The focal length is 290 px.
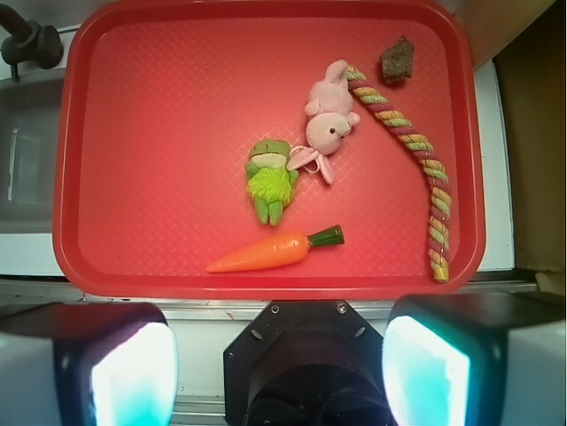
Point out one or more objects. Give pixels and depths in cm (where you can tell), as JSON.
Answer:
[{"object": "red tray", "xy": [160, 133], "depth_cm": 28.9}, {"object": "green plush toy", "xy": [272, 177], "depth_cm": 25.5}, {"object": "rock", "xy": [398, 60], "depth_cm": 27.7}, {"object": "toy carrot", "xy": [270, 251], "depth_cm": 25.9}, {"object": "pink plush bunny", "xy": [328, 116], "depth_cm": 26.0}, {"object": "braided rope", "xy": [416, 151]}]

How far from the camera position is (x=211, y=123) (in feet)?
0.946

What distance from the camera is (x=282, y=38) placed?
29.4 cm

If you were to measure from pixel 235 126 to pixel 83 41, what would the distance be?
0.188m

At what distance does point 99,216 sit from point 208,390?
200 millimetres

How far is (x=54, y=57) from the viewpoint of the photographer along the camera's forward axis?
297 mm

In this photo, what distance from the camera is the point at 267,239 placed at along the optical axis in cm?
26.7

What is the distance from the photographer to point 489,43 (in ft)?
0.817

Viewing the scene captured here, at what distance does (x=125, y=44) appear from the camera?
11.69 inches

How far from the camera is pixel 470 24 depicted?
0.883ft

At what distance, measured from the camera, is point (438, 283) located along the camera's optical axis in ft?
0.849

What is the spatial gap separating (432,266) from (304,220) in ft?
0.403

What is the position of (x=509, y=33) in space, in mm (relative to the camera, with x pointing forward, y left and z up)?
(220, -205, 157)

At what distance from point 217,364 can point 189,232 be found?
0.423 feet

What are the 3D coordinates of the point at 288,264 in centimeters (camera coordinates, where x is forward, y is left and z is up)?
(27.2, -1.8, -4.4)
